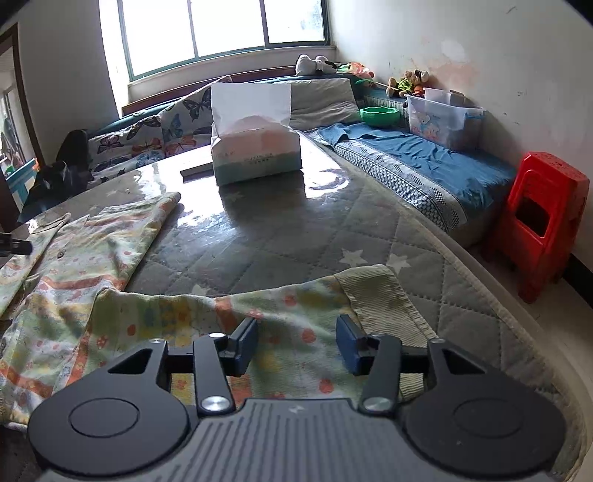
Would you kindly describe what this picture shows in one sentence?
A black gripper faces a table with a grey quilted cover, on which lie a patterned child-like garment or cloth and a pack of tissues, with a blue-covered seat, toys and red stools in the background.
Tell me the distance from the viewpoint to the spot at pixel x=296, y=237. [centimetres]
25.3
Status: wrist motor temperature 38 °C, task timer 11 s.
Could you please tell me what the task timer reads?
11 s
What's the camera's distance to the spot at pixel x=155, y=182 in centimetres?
42.2
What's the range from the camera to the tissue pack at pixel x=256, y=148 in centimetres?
33.7
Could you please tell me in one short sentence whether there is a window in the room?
Yes, there is a window in the room.
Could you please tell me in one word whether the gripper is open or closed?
Open
